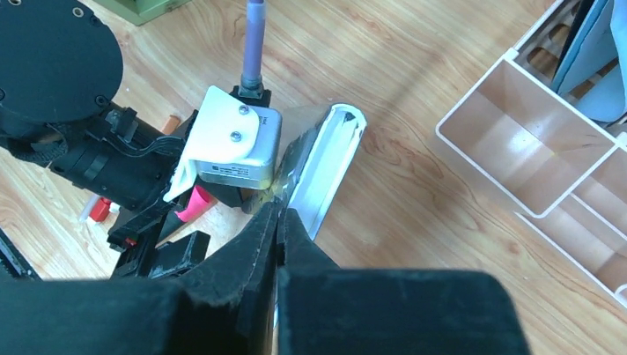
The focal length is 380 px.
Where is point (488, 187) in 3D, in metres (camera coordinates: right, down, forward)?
(0.123, 0.007, 0.273)

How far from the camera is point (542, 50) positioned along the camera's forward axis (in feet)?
1.023

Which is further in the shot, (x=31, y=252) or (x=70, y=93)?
(x=31, y=252)

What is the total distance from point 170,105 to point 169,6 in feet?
0.337

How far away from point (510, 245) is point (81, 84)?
325mm

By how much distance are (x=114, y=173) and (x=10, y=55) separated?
0.314ft

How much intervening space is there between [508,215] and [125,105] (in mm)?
390

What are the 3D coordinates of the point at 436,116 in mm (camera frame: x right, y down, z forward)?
(106, -53, 333)

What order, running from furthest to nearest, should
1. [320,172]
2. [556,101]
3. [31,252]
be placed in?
[31,252] → [556,101] → [320,172]

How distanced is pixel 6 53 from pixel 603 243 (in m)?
0.385

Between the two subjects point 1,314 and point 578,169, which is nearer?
point 1,314

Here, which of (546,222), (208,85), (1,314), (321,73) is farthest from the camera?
(208,85)

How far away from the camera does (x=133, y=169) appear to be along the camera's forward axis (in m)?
0.229

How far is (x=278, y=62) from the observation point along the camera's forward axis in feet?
1.192

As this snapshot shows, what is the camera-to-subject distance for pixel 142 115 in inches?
15.54

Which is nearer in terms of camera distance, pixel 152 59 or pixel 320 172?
pixel 320 172

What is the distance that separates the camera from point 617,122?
0.810 feet

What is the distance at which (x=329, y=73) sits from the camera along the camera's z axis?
1.157 feet

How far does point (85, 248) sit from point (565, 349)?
47.0 centimetres

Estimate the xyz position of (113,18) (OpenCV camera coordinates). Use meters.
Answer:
(-0.224, -0.178, 0.404)

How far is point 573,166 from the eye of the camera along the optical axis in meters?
0.252

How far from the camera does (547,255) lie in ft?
1.037

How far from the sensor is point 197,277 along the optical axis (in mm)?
77
